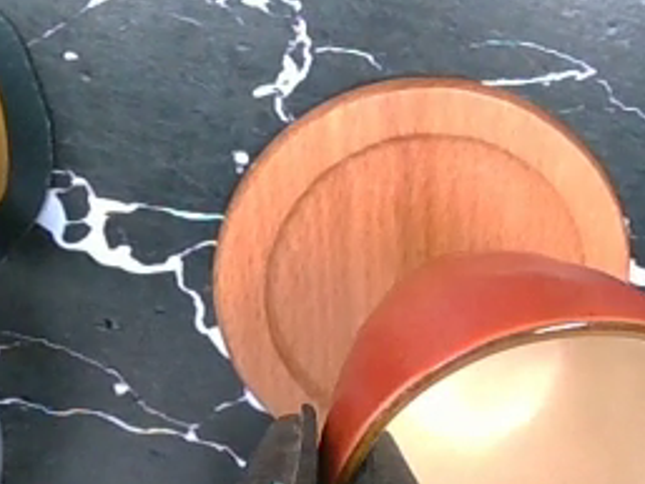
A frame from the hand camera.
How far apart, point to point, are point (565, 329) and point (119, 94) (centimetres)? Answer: Approximately 11.7 cm.
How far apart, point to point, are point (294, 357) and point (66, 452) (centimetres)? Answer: Approximately 6.1 cm.
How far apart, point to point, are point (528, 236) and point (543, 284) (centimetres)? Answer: Approximately 7.5 cm.
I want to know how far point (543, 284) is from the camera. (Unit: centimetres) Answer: Approximately 13.5 cm.
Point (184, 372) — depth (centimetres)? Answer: Approximately 22.5 cm.
